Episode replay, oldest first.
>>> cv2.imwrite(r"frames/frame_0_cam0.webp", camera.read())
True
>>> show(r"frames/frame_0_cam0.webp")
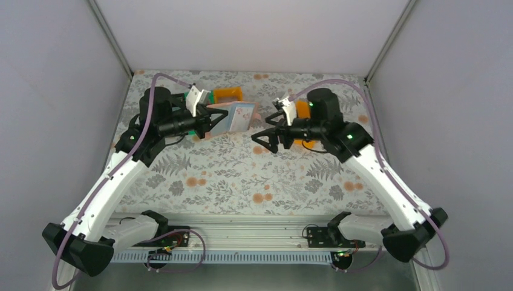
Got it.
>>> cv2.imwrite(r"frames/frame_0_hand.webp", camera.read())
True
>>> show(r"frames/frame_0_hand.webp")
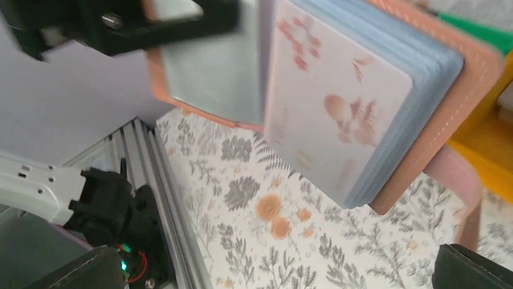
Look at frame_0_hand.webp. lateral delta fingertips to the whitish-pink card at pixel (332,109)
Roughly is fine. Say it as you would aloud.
two centimetres to the right

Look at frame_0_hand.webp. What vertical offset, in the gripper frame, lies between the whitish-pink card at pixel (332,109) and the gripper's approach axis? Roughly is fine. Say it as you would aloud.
three centimetres up

